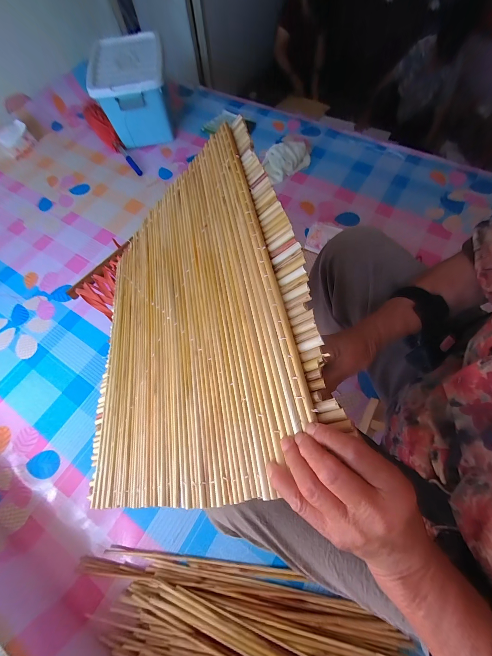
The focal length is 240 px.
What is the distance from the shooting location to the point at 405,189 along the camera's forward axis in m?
0.877

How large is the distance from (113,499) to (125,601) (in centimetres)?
40.2

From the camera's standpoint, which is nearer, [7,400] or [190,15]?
[7,400]

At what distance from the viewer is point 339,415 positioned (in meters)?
0.208

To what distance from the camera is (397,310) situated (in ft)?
0.967

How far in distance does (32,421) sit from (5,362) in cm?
21.8

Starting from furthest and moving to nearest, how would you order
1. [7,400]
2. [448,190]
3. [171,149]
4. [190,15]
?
[190,15] > [171,149] > [448,190] > [7,400]

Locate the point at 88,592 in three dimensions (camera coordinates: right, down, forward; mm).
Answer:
(-355, 596, 549)

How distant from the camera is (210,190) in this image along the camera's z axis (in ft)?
1.236

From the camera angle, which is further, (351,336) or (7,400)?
(7,400)

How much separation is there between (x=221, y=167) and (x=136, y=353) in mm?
322

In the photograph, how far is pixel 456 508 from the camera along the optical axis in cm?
21.3

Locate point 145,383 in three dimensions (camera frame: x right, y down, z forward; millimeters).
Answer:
(-151, 84, 368)

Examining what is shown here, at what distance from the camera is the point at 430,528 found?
0.794 feet

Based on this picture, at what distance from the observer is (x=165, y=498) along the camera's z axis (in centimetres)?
28.4

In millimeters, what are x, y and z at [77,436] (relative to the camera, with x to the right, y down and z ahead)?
(-460, 296, 664)

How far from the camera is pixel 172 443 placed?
1.000 feet

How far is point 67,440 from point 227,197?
2.433ft

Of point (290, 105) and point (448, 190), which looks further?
point (290, 105)

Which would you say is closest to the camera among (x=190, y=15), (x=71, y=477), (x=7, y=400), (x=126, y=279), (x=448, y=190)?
(x=126, y=279)

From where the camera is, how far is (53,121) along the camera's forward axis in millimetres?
1148

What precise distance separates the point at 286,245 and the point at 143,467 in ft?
1.097

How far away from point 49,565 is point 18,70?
5.867 feet
